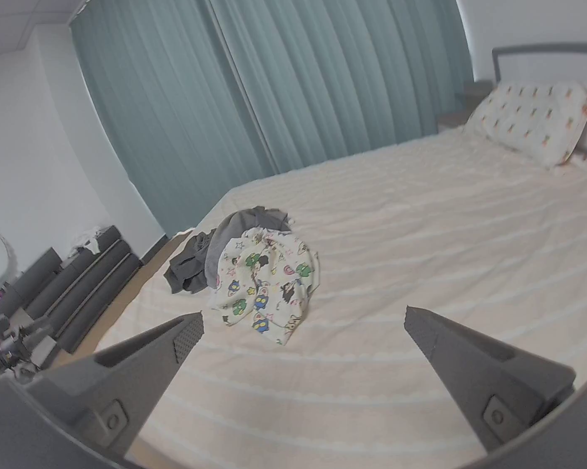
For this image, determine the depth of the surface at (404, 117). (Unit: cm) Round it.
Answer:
Close to 129 cm.
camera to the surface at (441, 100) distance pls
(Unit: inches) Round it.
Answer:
The surface at (441, 100) sits about 48 in away.
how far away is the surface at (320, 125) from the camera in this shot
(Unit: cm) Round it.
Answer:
143 cm, roughly.
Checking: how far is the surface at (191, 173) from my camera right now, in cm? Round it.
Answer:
Close to 184 cm.
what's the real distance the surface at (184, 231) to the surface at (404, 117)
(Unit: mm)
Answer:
I get 2440 mm.
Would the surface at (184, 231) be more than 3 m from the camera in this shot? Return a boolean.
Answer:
False
